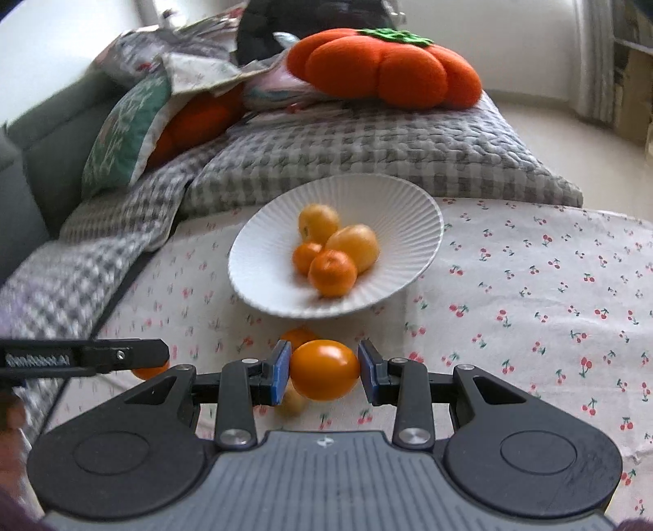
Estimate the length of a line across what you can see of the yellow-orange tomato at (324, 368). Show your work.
True size ≈ 2.8 cm
Edges: (324, 339), (324, 400)
Size in pixels = 400 − 339 = 61 px
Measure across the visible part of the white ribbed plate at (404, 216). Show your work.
True size ≈ 20.8 cm
Edges: (230, 279), (440, 212)
Size in pixels = √((440 − 230)² + (279 − 212)²) = 220 px
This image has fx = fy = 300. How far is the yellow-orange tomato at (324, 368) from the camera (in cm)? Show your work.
Depth = focal length × true size ÷ size in pixels = 300 × 2.8 ÷ 61 = 13.8 cm
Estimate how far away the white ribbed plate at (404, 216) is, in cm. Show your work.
Depth = focal length × true size ÷ size in pixels = 300 × 20.8 ÷ 220 = 28.4 cm
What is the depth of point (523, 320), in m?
0.22
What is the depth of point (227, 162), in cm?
44.2
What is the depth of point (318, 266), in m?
0.24
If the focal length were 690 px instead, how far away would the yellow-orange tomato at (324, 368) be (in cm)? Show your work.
Depth = focal length × true size ÷ size in pixels = 690 × 2.8 ÷ 61 = 31.7 cm
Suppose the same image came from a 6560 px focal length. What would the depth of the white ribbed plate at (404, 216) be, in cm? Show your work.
Depth = focal length × true size ÷ size in pixels = 6560 × 20.8 ÷ 220 = 620.2 cm
